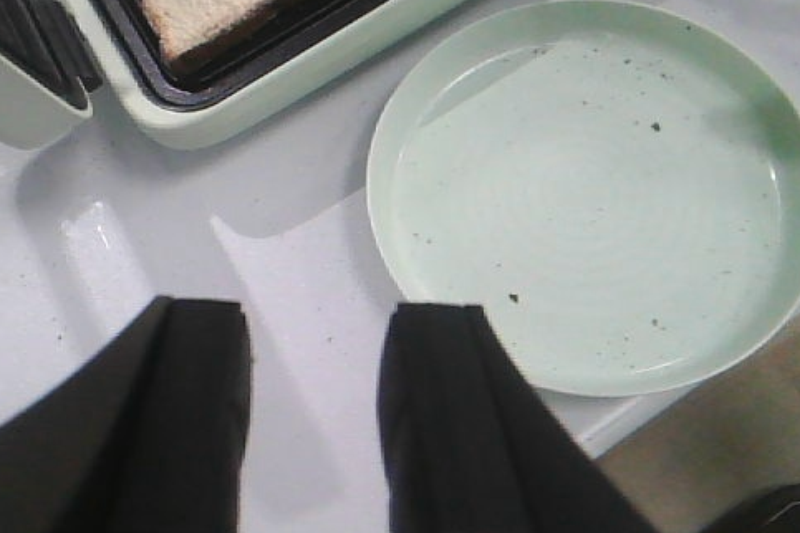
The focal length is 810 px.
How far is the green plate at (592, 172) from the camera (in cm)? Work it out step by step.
Real size ≈ 18.4 cm
Edge pixels: (417, 66), (786, 319)
Apparent size = √((786 − 417)² + (319 − 66)²) = 447 px
Depth = focal length × real size ÷ apparent size = 810 × 18.4 ÷ 447 = 33.3 cm
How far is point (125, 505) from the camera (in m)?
0.07
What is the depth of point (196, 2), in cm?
35.2
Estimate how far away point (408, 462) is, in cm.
8.6
